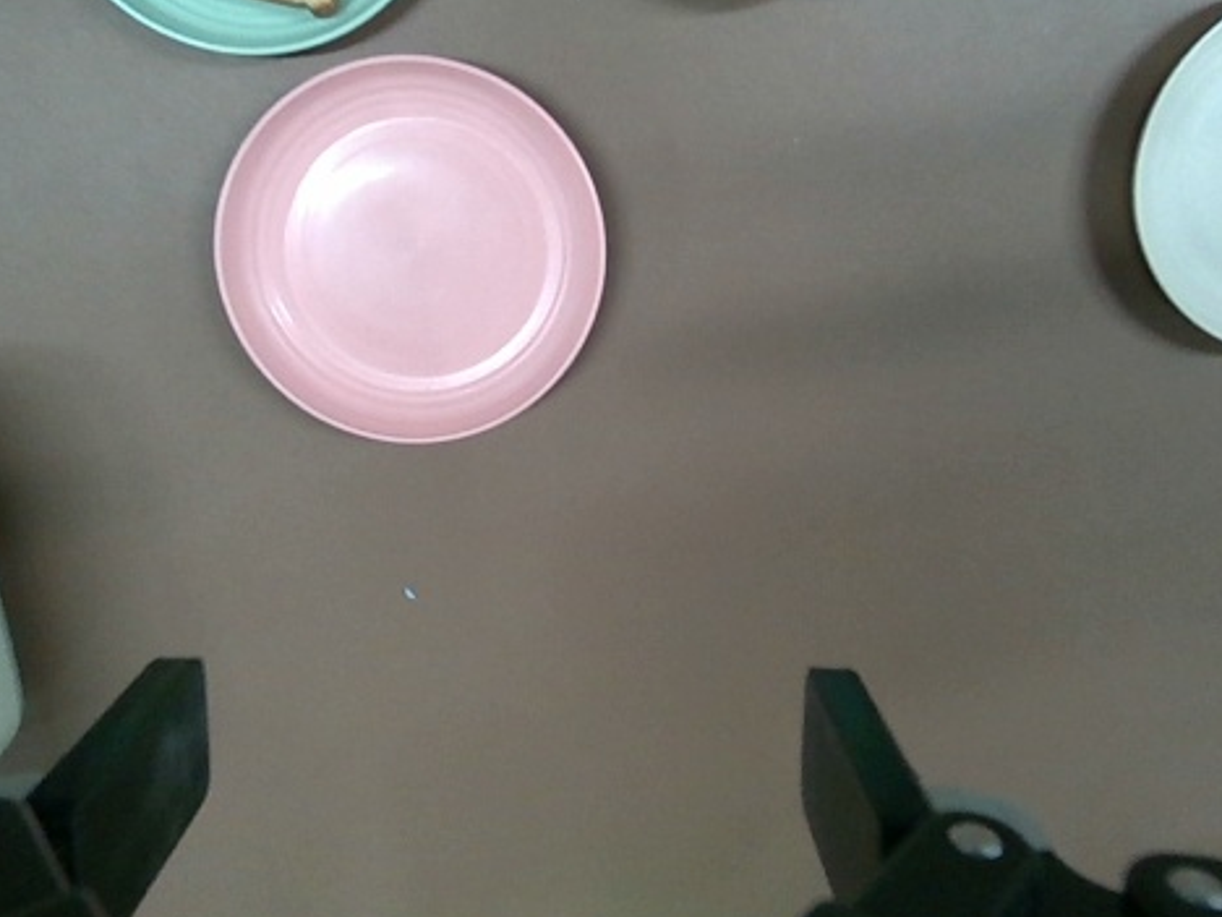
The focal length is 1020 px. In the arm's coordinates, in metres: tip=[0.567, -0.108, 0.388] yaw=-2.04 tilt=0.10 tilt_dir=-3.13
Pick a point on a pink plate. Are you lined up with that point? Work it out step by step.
Pink plate: at (411, 223)
Going straight down, the gripper lands at: (520, 328)
Error right in the image ~ -0.056 m
Error up in the image ~ 0.058 m
Image right, in the arm's axes = (cos(yaw), sin(yaw)) = (cos(-2.04), sin(-2.04)) = (-0.452, -0.892)
Image up, in the arm's axes = (-sin(yaw), cos(yaw)) = (0.892, -0.452)
Move = error right * image right + error up * image up = -0.056 * (-0.452, -0.892) + 0.058 * (0.892, -0.452) = (0.077, 0.024) m
New position = tip + move = (0.567, -0.108) + (0.077, 0.024) = (0.644, -0.084) m
Length of the move = sqrt(0.077**2 + 0.024**2) = 0.081 m
Lined up (within 0.02 m)? 0.081 >= 0.02, so no
